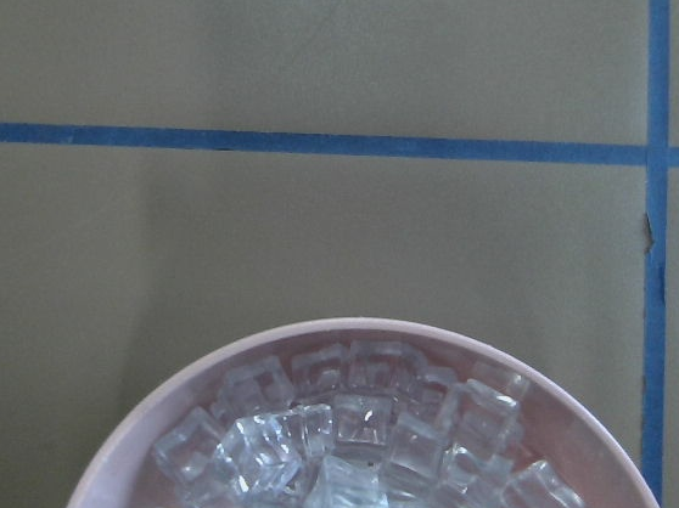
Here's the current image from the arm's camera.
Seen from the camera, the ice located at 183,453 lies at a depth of 9 inches.
